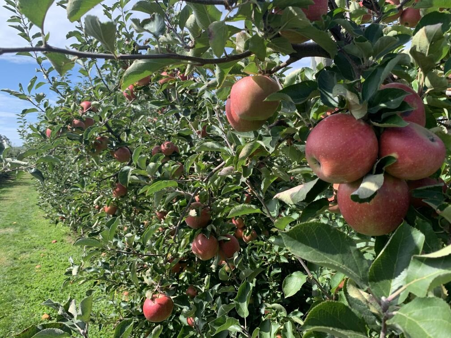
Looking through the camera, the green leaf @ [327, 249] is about thirty-six centimetres away.
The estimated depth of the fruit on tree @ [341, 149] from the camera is forty-one centimetres.
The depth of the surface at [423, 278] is thirty-four centimetres.
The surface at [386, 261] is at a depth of thirty-seven centimetres.
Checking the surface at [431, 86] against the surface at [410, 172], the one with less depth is the surface at [410, 172].
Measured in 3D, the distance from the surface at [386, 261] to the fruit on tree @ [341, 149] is twelve centimetres.
